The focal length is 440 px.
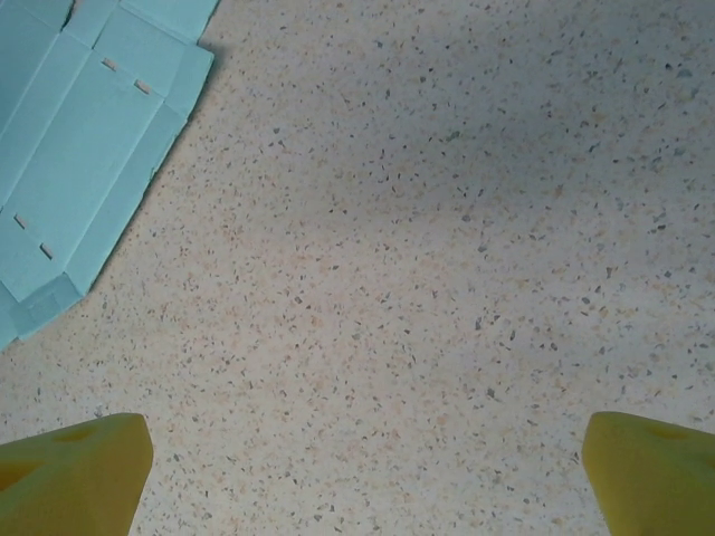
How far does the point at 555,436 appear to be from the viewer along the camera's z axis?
0.620 feet

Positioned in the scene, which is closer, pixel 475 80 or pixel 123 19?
pixel 475 80

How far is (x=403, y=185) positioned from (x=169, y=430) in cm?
20.3

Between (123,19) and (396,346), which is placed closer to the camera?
(396,346)

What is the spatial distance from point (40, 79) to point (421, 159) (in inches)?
13.72

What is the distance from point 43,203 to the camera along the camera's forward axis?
1.125 ft

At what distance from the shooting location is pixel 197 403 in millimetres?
262

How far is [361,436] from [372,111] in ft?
0.57

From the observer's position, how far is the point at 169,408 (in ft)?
0.88

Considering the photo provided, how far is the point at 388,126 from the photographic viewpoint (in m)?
0.24

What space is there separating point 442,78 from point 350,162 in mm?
66

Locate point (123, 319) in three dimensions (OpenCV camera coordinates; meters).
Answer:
(-0.159, 0.032, 0.294)

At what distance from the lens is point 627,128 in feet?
0.64

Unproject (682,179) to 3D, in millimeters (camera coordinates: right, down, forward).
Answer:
(138, -40, 184)

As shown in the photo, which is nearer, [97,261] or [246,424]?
[246,424]

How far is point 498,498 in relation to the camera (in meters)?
0.19

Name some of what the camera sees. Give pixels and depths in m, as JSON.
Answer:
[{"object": "paper box", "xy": [89, 145], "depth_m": 0.331}]

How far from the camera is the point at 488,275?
8.22 inches
